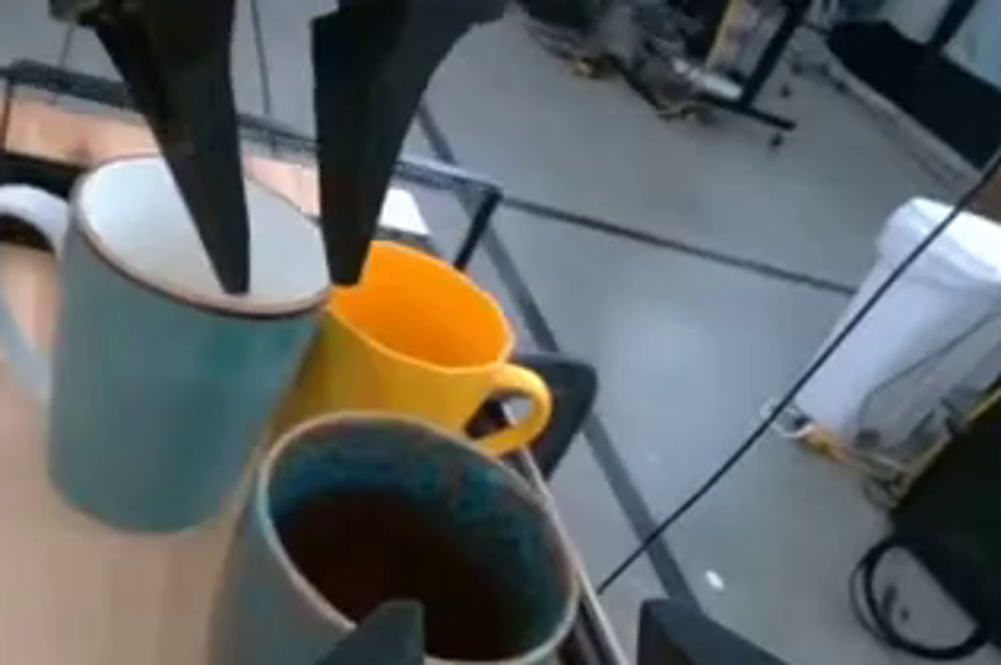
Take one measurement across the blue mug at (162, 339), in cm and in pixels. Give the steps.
True size: about 14.1 cm
Endpoints: (121, 159), (204, 521)
Size in pixels = sqrt((204 - 121)^2 + (521 - 159)^2) = 371 px
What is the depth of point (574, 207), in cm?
309.3
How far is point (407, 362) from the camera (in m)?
0.39
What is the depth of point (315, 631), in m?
0.27
